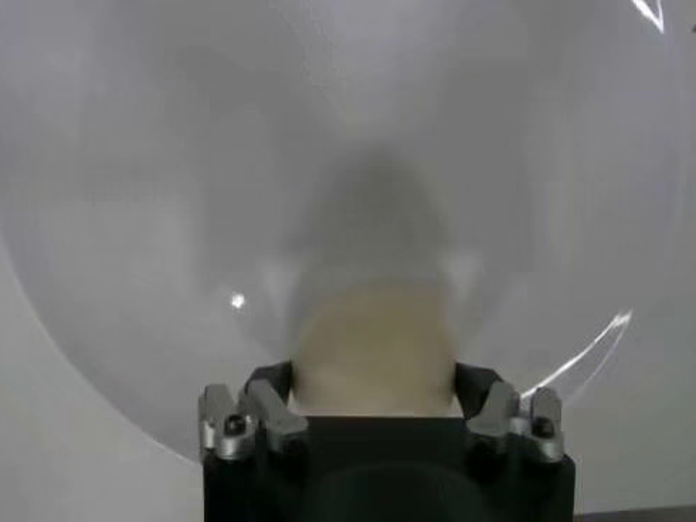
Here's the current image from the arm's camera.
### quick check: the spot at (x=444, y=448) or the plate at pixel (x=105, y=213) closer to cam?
That would be the spot at (x=444, y=448).

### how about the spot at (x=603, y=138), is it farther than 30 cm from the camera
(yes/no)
no

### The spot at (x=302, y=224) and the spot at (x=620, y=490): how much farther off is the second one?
Roughly 4.4 cm farther from the camera.

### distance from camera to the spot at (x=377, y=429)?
About 16.3 cm.

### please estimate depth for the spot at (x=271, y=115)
Maybe 22.5 cm.

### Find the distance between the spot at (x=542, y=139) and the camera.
That's 24.0 cm.

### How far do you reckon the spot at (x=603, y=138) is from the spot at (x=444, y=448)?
Estimated: 18.2 cm.

